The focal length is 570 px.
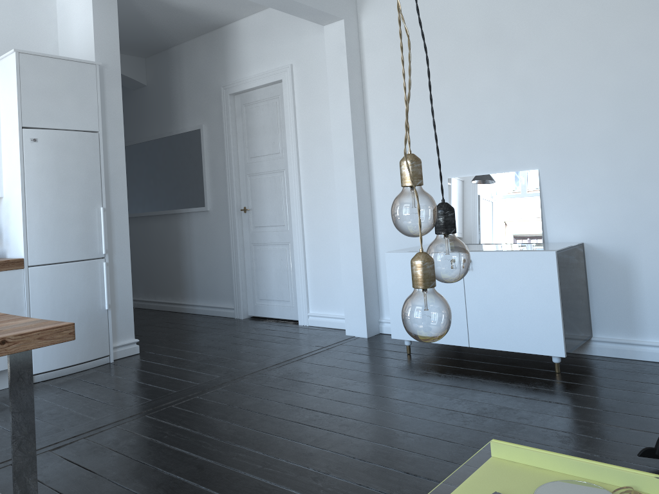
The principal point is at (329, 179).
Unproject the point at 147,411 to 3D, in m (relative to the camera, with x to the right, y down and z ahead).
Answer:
(-1.02, 1.31, 3.19)

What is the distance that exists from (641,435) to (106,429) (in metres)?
2.58

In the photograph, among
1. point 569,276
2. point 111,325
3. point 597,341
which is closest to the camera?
point 597,341

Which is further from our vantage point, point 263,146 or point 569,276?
point 569,276

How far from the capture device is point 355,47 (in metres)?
4.85

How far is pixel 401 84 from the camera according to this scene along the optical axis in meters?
4.63

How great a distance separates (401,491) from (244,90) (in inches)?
174

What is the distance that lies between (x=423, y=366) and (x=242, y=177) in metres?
3.00

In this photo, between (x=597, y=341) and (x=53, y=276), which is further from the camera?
(x=53, y=276)

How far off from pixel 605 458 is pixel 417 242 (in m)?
2.39

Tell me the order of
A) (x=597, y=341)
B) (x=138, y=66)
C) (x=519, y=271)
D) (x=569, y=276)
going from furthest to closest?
(x=569, y=276), (x=138, y=66), (x=597, y=341), (x=519, y=271)

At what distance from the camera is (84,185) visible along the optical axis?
435 centimetres

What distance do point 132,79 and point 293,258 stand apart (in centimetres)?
318

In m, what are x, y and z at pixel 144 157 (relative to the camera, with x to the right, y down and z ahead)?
(-2.29, -0.27, 7.01)

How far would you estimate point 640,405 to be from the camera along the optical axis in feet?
9.12

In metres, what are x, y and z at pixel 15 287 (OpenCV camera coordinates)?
(-2.18, 0.75, 3.93)

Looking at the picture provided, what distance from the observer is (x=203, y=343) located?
4835mm

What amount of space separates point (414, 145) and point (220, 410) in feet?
8.08

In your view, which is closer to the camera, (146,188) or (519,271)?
(519,271)

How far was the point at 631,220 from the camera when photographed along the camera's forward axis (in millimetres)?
3543

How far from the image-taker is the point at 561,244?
5464mm

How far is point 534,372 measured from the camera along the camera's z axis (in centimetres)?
341

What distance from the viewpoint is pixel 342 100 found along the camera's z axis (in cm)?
477
